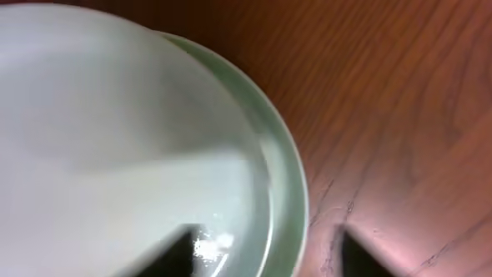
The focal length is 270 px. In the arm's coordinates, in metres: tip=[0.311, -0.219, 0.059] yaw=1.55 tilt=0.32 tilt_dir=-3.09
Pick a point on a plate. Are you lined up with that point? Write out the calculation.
Plate: pixel (132, 159)
Where the gripper would land: (267, 201)
Gap right in the image ~ -0.074 m
Gap up in the image ~ 0.023 m
Image right, in the arm's axes = (cos(yaw), sin(yaw)) = (cos(1.55), sin(1.55)) = (0.021, 1.000)
Image up, in the arm's axes = (-sin(yaw), cos(yaw)) = (-1.000, 0.021)
Move = gap right * image right + gap up * image up = -0.074 * (0.021, 1.000) + 0.023 * (-1.000, 0.021) = (-0.025, -0.074) m
New position = tip + move = (0.311, -0.219) + (-0.025, -0.074) = (0.286, -0.293) m
Length of the move = sqrt((-0.025)**2 + (-0.074)**2) = 0.078 m
Lined up (within 0.02 m)? 0.078 >= 0.02, so no
